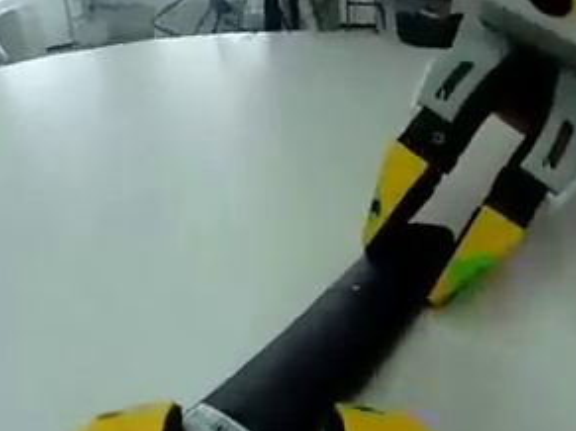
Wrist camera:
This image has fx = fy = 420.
Find the white table. Give the pixel, then the depth in cm. If something is missing from the image, reply "missing".

(40, 240), 21.1 cm

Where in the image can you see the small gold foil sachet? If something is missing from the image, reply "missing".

missing

